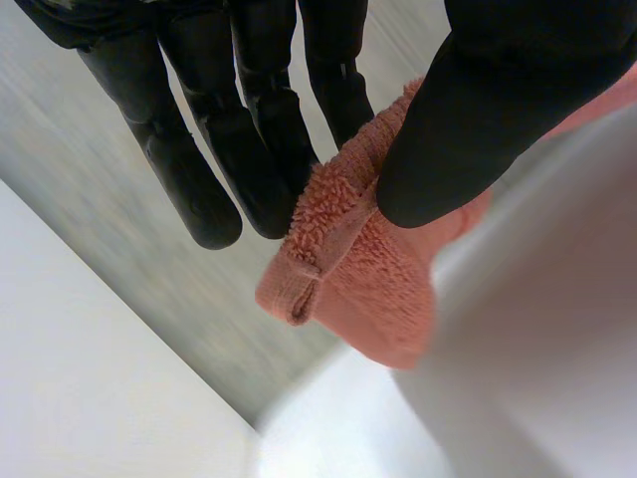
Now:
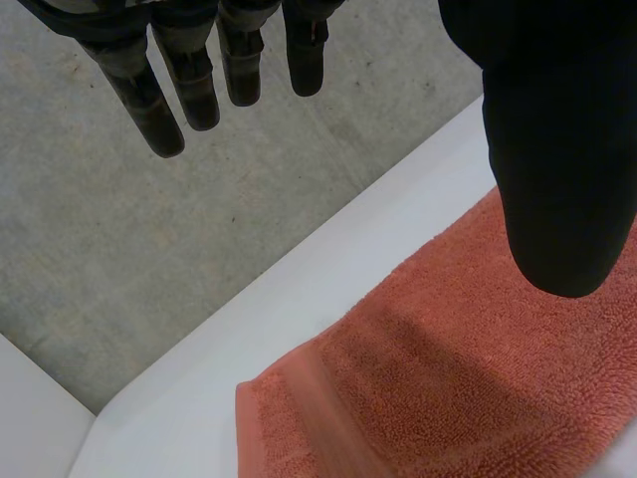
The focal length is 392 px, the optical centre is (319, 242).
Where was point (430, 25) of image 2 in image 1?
out of view
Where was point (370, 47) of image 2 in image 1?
out of view
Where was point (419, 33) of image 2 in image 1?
out of view
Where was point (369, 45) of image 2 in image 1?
out of view
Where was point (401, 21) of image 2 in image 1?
out of view
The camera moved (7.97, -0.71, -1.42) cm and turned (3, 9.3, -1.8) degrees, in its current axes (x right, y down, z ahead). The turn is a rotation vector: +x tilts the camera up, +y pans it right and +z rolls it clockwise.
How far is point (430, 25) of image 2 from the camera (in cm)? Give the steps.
Match in image 1: out of view, so can't triangulate
Depth by eye ≈ 68.8 cm
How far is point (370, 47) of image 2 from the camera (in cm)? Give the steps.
Match in image 1: out of view, so can't triangulate
Depth by eye ≈ 66.2 cm
